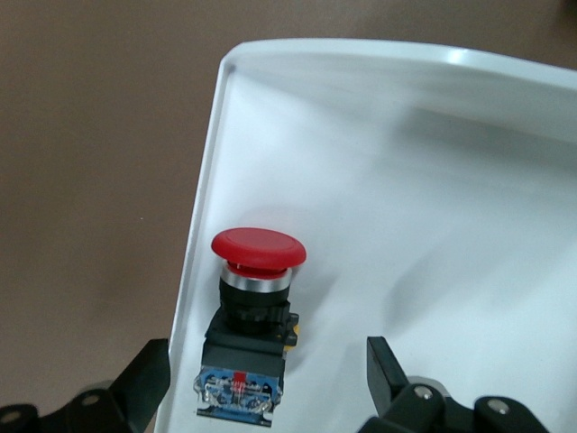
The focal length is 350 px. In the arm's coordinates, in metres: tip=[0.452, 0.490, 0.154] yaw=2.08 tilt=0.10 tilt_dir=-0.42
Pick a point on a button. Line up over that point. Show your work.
Button: at (257, 298)
Spot straight below the gripper: (267, 345)
Offset right in the picture ≈ 0.000 m
Offset up in the picture ≈ 0.032 m
Picture right, in the arm's axes = (cos(yaw), sin(yaw)) = (cos(2.08), sin(2.08)) = (-0.487, 0.873)
Picture up, in the arm's axes = (-sin(yaw), cos(yaw)) = (-0.873, -0.487)
Move = offset right · picture right + offset up · picture up = 0.000 · (-0.487, 0.873) + 0.032 · (-0.873, -0.487) = (-0.028, -0.016) m
New position = tip + move = (0.452, 0.490) + (-0.028, -0.016) = (0.424, 0.474) m
Distance to move = √((-0.028)² + (-0.016)²) = 0.032 m
Lined up before moving (within 0.02 m)? 0.032 ≥ 0.02, so no
